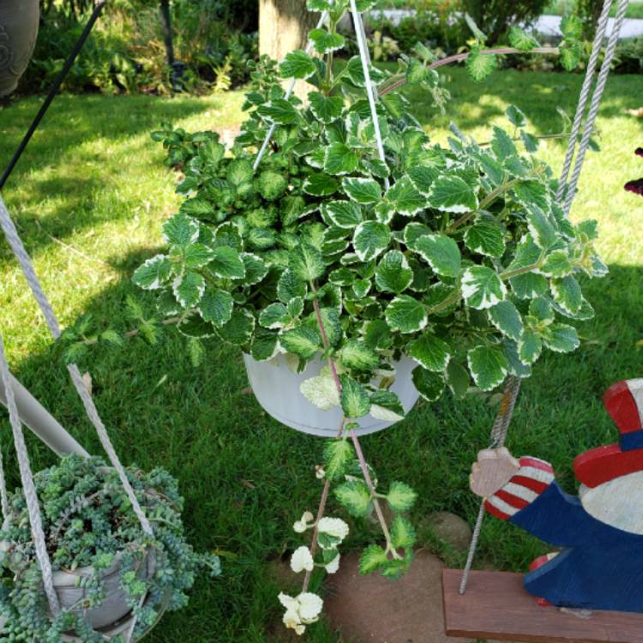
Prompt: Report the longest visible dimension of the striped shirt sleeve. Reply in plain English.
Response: The estimate for the length of the striped shirt sleeve is 0.10m.

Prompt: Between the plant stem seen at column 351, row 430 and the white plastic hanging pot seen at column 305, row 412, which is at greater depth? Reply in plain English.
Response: Ranking the plant stem seen at column 351, row 430 and the white plastic hanging pot seen at column 305, row 412 by depth, the farther comes out as the white plastic hanging pot.

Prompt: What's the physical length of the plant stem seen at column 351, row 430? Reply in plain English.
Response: The longest visible dimension of the plant stem seen at column 351, row 430 is 0.33m.

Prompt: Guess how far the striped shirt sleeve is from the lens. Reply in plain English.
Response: The range from the camera to the striped shirt sleeve is 1.40m.

